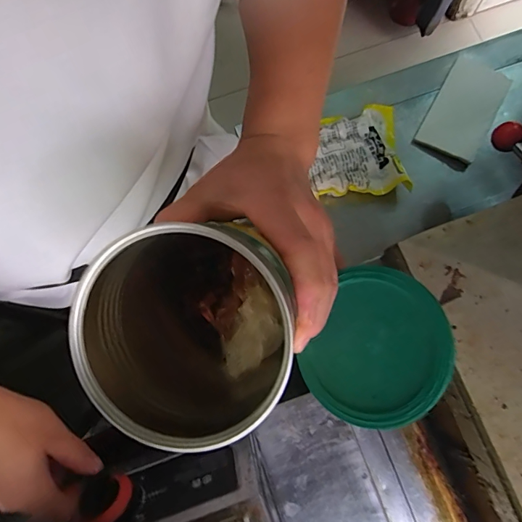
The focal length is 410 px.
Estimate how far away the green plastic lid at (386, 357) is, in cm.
25.6
